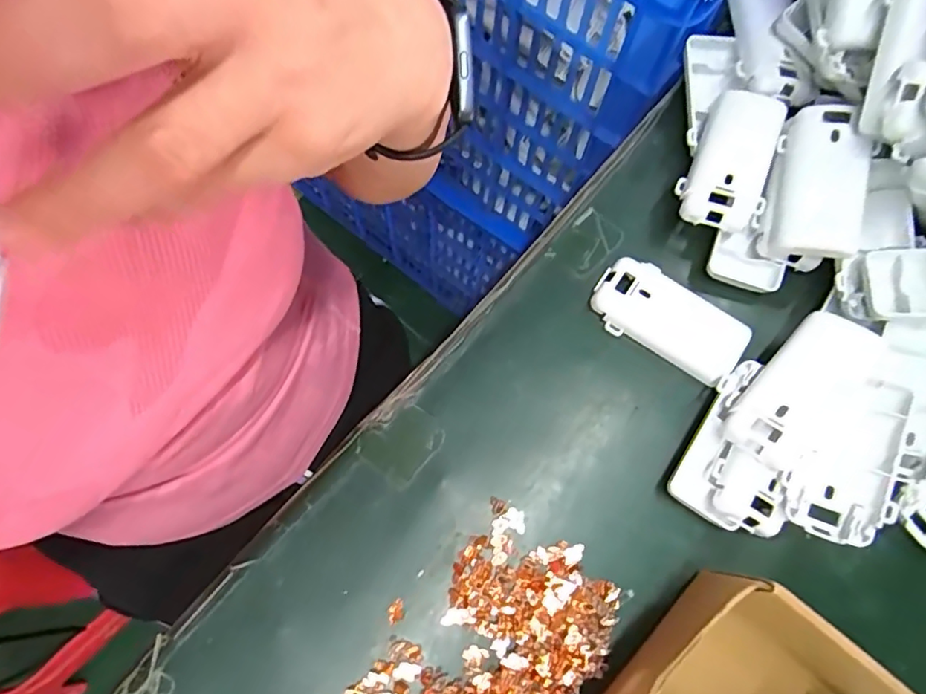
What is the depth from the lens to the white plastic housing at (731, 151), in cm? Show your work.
Edge pixels: (751, 92), (706, 226)
True span across the line of sight ~ 8.9 cm
Span in pixels = sqrt((751 - 706)**2 + (226 - 92)**2) = 141 px
Focal length ~ 570 px
Distance from the camera = focal length * true span / span in pixels = 570 * 8.9 / 141 = 36.0 cm
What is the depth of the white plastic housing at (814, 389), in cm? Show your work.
Edge pixels: (856, 323), (751, 453)
True span across the line of sight ~ 9.3 cm
Span in pixels = sqrt((856 - 751)**2 + (453 - 323)**2) = 167 px
Distance from the camera = focal length * true span / span in pixels = 570 * 9.3 / 167 = 31.7 cm
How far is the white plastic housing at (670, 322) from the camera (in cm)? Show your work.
Edge pixels: (598, 281), (737, 365)
True span across the line of sight ~ 10.0 cm
Span in pixels = sqrt((737 - 598)**2 + (365 - 281)**2) = 162 px
Distance from the camera = focal length * true span / span in pixels = 570 * 10.0 / 162 = 35.2 cm
